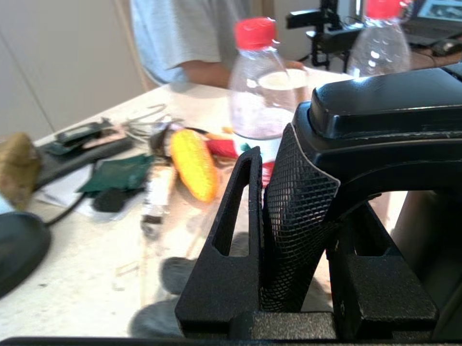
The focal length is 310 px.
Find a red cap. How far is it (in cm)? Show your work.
Pixel: (255, 29)
Opposite edges: (235, 35), (276, 32)
Size in the image = sqrt((276 - 235)^2 + (35 - 32)^2) = 41 px
Physical size: about 3.2 cm
Distance from the camera = focal length * physical size / size in the image = 310 * 3.2 / 41 = 24.2 cm
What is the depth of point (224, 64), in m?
0.811
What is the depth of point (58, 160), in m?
0.506
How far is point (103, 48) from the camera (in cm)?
153.9
